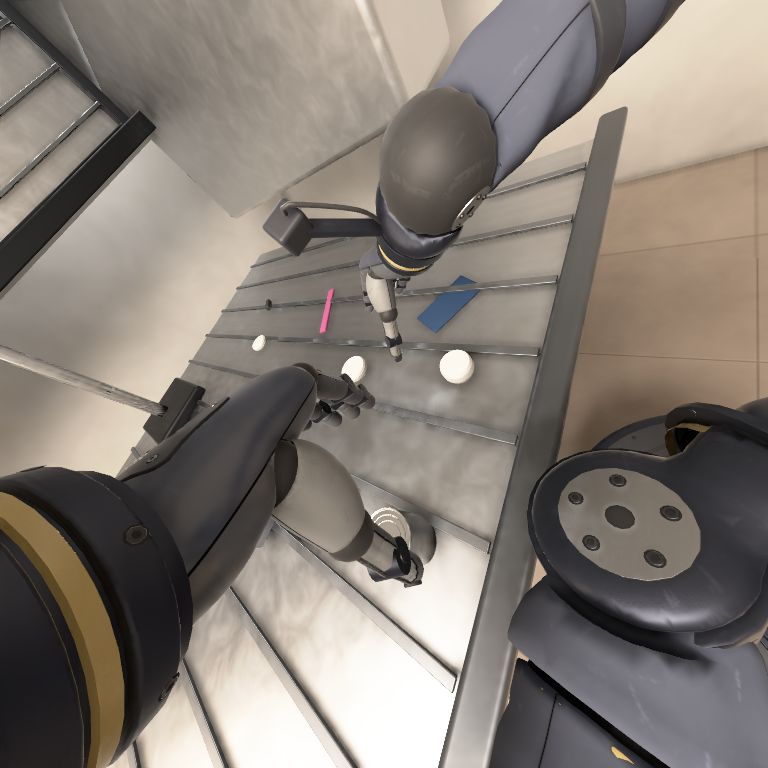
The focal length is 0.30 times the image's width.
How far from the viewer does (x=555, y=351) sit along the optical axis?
38.2cm

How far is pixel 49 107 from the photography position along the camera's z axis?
94.2 cm

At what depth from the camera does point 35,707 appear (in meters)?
0.04

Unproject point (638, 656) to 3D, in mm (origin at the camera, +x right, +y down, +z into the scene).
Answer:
(114, 122, 122)

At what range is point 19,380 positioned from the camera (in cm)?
128.7

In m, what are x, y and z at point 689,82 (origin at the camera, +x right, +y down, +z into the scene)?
(1.091, -1.076, 0.965)

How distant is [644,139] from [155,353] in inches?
105.69

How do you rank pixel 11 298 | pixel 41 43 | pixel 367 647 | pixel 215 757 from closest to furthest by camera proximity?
pixel 367 647 < pixel 215 757 < pixel 41 43 < pixel 11 298

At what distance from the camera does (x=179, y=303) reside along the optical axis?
5.641 ft

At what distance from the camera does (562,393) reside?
0.35 m

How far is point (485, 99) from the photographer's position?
0.501ft

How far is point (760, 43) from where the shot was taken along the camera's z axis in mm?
851

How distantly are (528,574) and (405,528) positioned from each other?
139 millimetres

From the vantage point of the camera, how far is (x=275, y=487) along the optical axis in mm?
85

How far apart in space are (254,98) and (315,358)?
835mm

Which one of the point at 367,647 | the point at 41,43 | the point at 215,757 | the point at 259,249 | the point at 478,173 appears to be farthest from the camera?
the point at 259,249

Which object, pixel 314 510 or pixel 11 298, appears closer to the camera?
pixel 314 510

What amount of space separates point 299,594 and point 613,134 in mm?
993

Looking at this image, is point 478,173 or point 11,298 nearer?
point 478,173

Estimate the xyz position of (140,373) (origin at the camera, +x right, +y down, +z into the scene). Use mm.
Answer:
(-1458, -63, 1619)

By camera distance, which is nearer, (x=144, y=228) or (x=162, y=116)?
(x=162, y=116)

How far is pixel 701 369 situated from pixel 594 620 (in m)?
1.13

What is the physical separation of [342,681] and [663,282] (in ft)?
4.88
